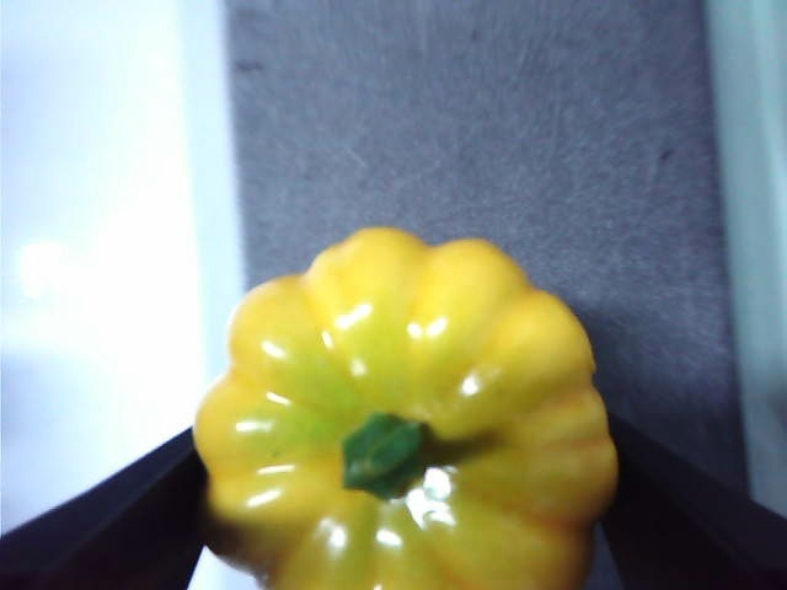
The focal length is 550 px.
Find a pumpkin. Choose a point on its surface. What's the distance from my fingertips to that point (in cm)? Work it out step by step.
Where the fingertips would meet: at (407, 426), depth ≈ 12.3 cm
Pumpkin: at (406, 406), depth ≈ 9.1 cm
Ahead = object depth − fingertip depth = 9.1 − 12.3 = -3.2 cm
Right of the fingertips ≈ 0.0 cm
Down from the fingertips ≈ -1.1 cm
Total distance = √(ahead² + right² + down²) = √((-3.2)² + 0.0² + (-1.1)²) = 3.4 cm
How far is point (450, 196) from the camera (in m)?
0.188
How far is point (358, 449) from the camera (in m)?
0.087
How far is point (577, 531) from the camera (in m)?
0.089
